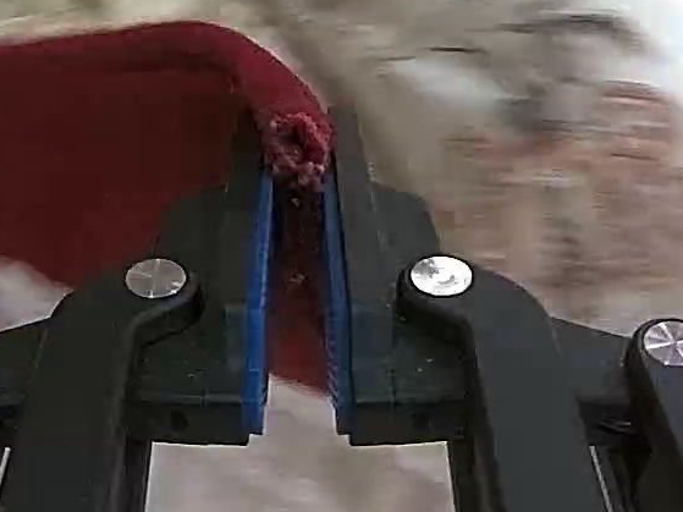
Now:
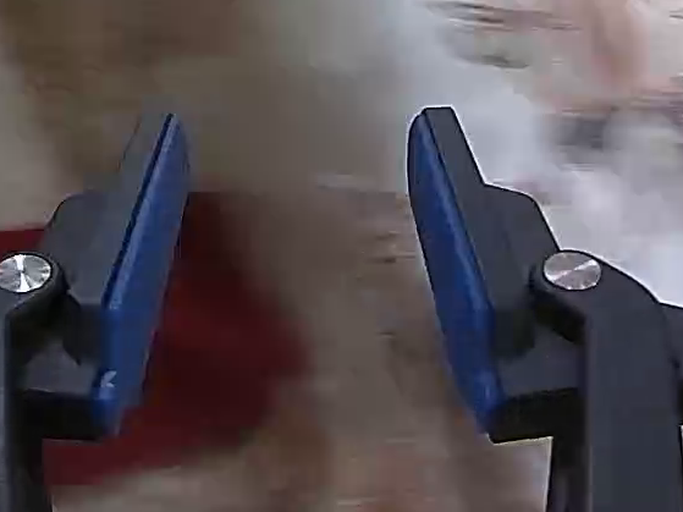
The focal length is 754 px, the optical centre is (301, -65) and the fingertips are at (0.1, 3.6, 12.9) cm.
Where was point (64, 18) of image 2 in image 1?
[495, 236]
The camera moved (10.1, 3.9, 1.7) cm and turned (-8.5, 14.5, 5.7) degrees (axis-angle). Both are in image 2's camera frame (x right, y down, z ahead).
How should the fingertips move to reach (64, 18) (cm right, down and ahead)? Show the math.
Match in image 1: (495, 236)
Lens distortion: too large to triangulate
Estimated depth ≈ 29.6 cm
Right of the camera ≈ -9.7 cm
Down from the camera ≈ 3.4 cm
From the fingertips = (right, down, depth) - fingertips = (-9.7, 3.4, 29.6) - (0.1, 3.6, 12.9) = (-9.8, -0.2, 16.7) cm
Between the fingers? no
